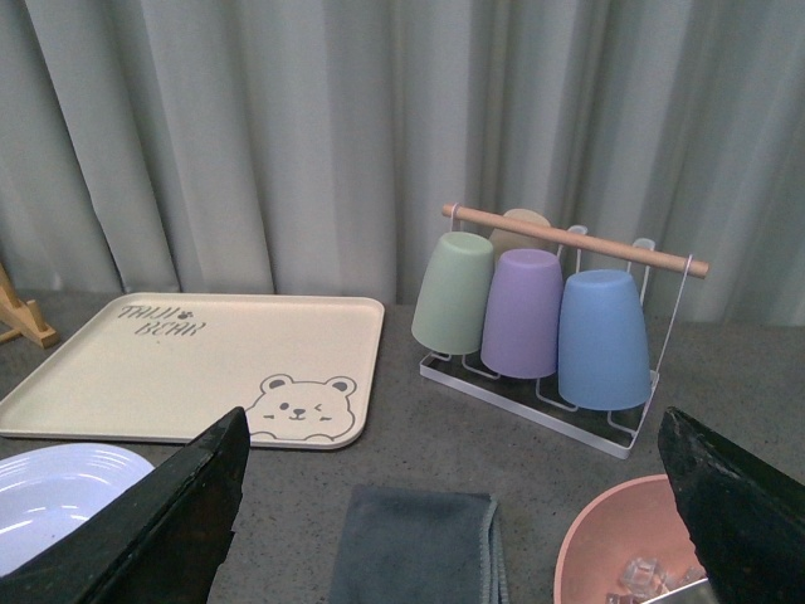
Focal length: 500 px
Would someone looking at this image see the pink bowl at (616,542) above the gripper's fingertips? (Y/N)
N
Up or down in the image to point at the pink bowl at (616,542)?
down
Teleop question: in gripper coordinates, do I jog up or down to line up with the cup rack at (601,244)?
down
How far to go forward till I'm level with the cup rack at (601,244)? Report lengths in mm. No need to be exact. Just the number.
341
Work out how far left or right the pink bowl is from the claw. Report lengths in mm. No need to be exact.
126 to the right
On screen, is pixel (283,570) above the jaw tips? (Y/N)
N
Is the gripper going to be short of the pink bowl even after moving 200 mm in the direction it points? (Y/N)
N
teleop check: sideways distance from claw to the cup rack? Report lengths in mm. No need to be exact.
169 to the right
